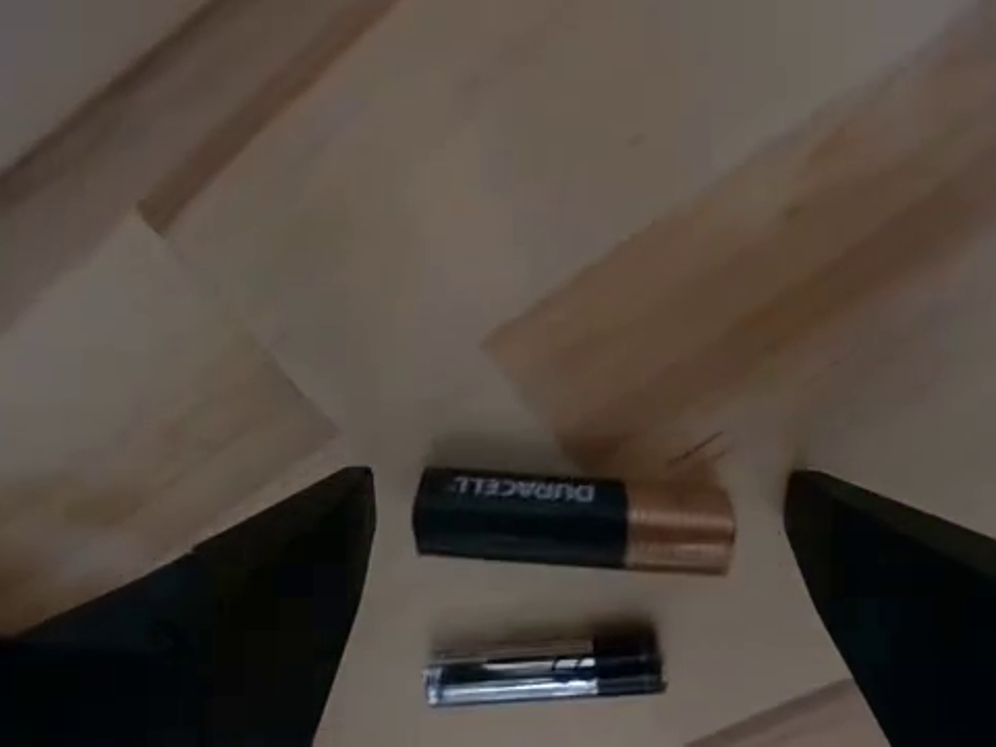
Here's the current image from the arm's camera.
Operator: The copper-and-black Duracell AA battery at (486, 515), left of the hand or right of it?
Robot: Left.
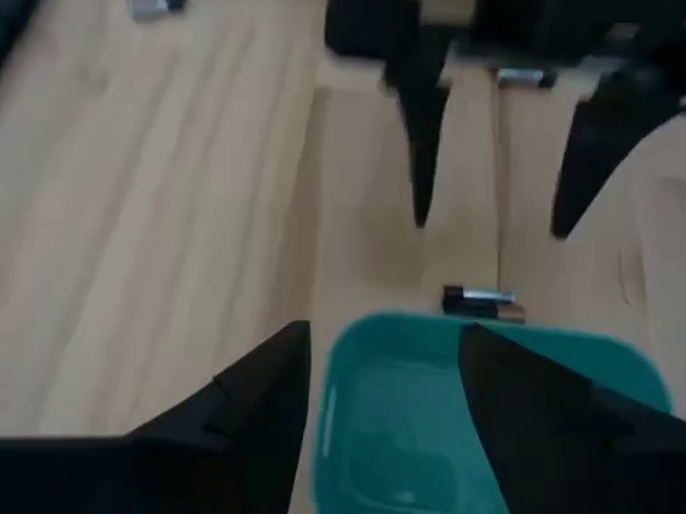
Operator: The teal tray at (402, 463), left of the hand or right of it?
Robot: Right.
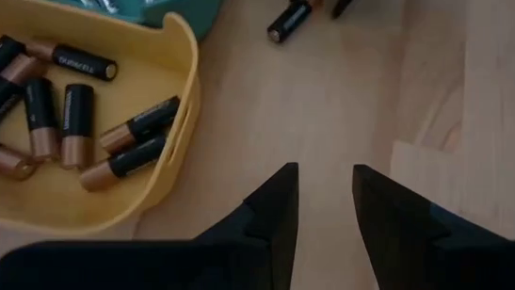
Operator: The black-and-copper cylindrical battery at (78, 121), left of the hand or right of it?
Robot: Left.
